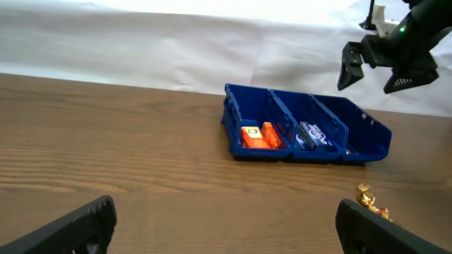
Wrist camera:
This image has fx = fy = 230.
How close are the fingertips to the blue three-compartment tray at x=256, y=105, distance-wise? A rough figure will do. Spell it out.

Four hundred thirty-three millimetres.

